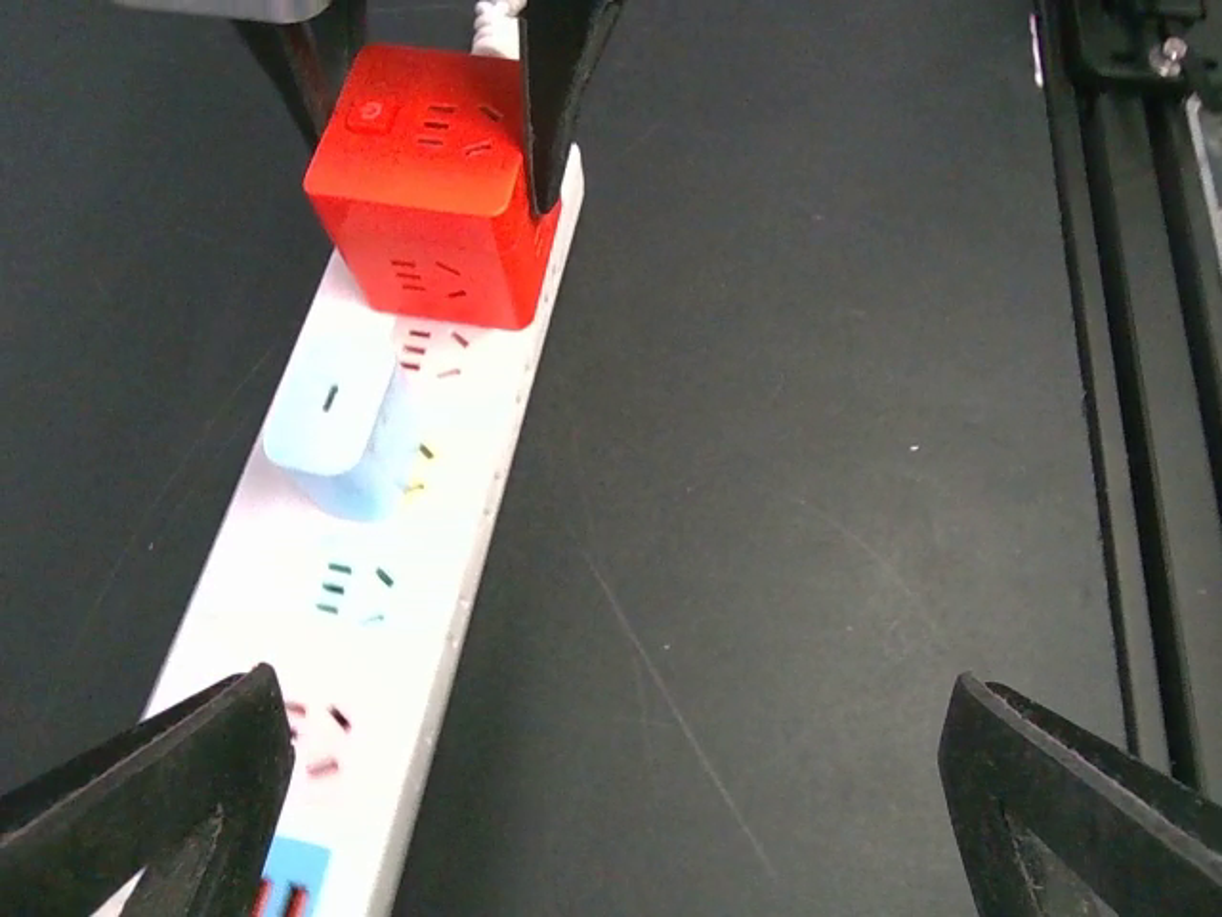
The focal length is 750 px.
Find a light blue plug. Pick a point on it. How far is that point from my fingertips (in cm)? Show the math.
Where the fingertips would meet: at (617, 723), depth ~ 9.6 cm
Light blue plug: at (340, 430), depth ~ 19.5 cm
Ahead = object depth - fingertip depth = 19.5 - 9.6 = 9.9 cm
Right of the fingertips ~ -7.1 cm
Down from the fingertips ~ -4.2 cm
Straight-line distance = sqrt(ahead**2 + right**2 + down**2) = sqrt(9.9**2 + (-7.1)**2 + (-4.2)**2) = 12.9 cm
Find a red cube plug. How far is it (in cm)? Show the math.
Pixel: (417, 170)
Edge pixels: (415, 316), (453, 51)
Size in the image = sqrt((453 - 415)**2 + (316 - 51)**2) = 268 px
True size ~ 8.1 cm
Depth = focal length * true size / size in the image = 750 * 8.1 / 268 = 22.7 cm
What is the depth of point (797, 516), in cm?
26.4
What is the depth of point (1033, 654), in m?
0.247
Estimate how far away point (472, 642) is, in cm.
24.8
